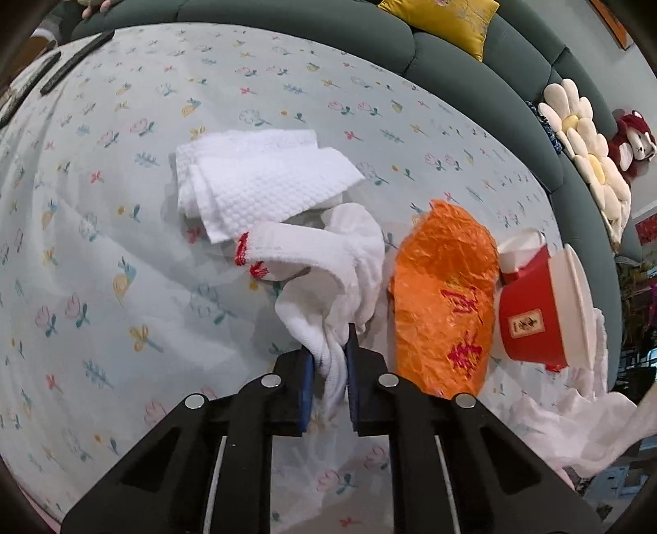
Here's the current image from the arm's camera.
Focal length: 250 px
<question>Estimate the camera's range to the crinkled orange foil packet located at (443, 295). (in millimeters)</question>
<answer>About 139 millimeters.</answer>
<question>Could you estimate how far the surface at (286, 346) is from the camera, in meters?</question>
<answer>The camera is 0.12 meters from the surface at (286, 346).</answer>
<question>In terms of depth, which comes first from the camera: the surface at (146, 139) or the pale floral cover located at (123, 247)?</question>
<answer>Closer: the pale floral cover located at (123, 247)</answer>
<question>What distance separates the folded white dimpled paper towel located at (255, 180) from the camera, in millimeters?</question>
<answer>123 millimeters from the camera.</answer>
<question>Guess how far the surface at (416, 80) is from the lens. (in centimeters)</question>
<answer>That's 50 centimeters.</answer>
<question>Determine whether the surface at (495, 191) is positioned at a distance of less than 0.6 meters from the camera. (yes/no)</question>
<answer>yes</answer>
